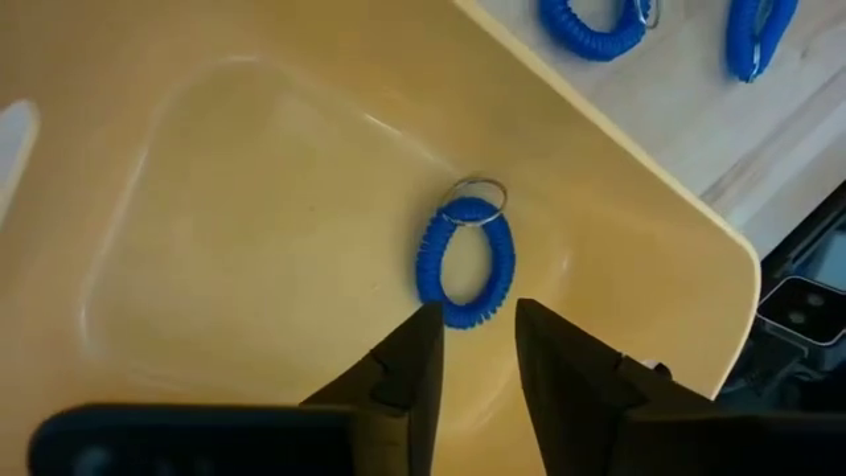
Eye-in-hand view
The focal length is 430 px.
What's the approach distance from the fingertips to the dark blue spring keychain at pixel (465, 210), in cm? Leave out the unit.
6.8
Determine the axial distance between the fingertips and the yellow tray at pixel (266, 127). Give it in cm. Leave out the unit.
4.4
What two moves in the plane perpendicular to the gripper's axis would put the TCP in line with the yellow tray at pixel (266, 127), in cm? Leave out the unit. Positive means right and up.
(-6.1, 4.3)
